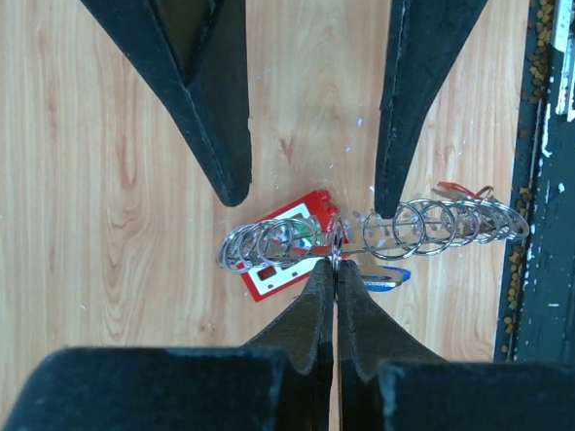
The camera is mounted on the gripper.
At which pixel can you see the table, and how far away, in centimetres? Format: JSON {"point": [66, 176], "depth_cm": 44.9}
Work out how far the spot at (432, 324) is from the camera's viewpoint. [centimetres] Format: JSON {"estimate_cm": 37.6}
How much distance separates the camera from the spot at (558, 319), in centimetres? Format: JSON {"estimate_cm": 34.8}
